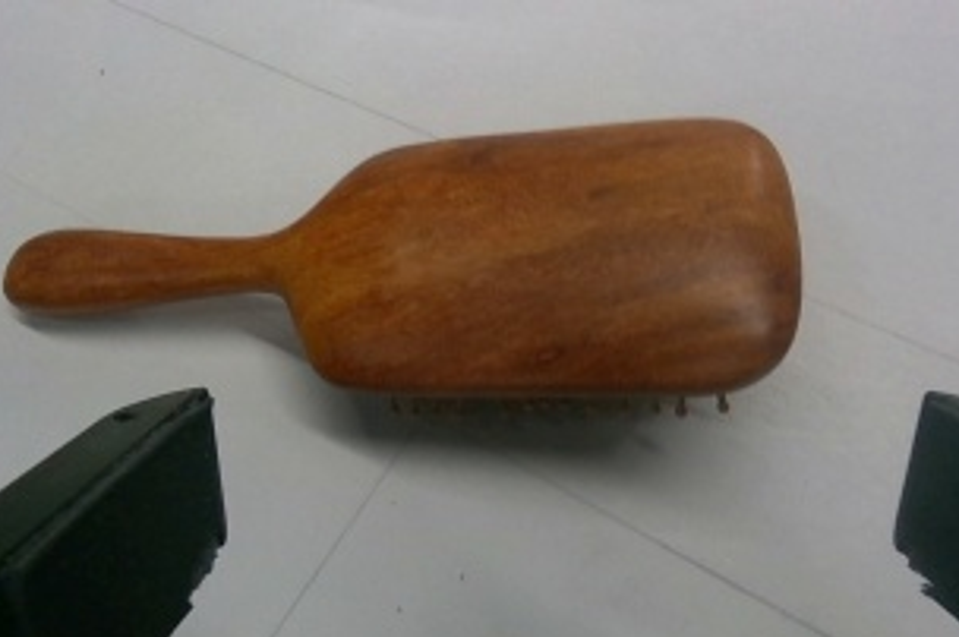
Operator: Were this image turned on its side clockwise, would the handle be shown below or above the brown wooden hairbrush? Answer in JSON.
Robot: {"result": "above"}
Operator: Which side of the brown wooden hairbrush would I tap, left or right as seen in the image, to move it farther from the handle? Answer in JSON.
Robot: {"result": "left"}
